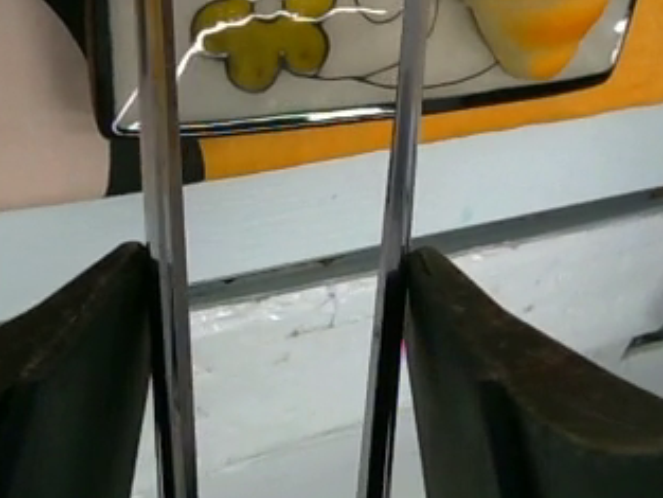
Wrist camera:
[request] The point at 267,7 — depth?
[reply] 24.6 cm.
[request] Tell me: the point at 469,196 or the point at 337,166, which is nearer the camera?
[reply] The point at 337,166.
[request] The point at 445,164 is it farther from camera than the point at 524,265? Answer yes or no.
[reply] No.
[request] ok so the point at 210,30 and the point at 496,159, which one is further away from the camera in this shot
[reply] The point at 496,159.
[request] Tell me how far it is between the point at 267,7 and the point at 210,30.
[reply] 2.0 cm.
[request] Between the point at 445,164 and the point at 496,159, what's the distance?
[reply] 2.9 cm.
